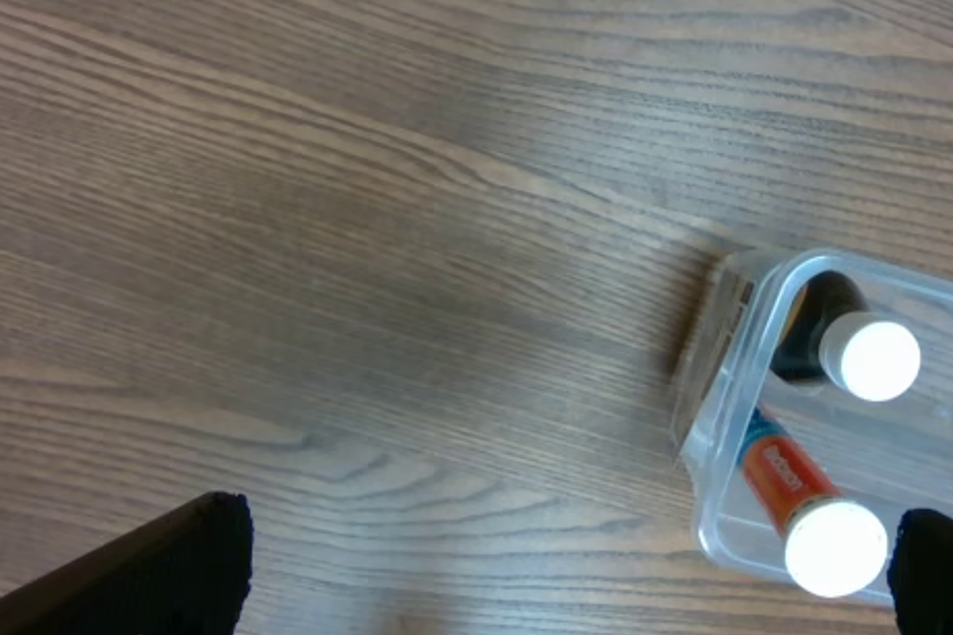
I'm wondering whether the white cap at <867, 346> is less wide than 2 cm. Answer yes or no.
No
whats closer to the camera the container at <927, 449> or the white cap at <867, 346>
The white cap
